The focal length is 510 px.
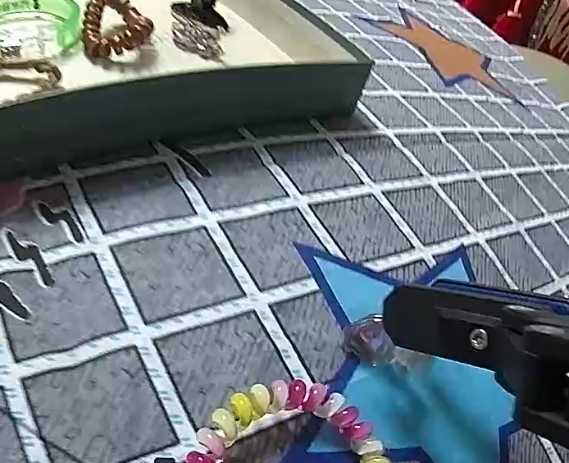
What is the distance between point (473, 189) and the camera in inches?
10.83

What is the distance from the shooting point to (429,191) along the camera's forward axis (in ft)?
0.838

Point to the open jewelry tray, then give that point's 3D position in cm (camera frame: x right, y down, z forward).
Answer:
(66, 144), at (-8.4, -3.7, 18.5)

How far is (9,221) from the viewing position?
16.5cm

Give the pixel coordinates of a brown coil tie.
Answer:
[119,25]

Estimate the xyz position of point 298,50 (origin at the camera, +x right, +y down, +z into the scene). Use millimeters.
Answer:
(11, -113, 303)

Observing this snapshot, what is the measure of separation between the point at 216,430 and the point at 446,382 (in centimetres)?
9.2

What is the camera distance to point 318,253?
199 millimetres

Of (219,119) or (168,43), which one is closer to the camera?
(219,119)

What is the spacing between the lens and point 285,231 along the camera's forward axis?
0.662ft

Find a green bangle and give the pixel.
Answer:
[16,20]

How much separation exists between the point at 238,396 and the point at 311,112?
16.6 centimetres

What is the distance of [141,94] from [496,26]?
94.5cm

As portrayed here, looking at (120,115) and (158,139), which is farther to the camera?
(158,139)

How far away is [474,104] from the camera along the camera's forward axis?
1.197 feet

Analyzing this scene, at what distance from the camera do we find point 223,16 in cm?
32.8

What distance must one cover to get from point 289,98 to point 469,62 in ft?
0.895

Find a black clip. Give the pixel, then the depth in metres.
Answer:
[201, 4], 0.298 metres

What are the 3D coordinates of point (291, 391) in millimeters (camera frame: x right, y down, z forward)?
(3, 47, 145)

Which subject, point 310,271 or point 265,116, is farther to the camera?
point 265,116

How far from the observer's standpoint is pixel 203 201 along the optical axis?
0.649 feet
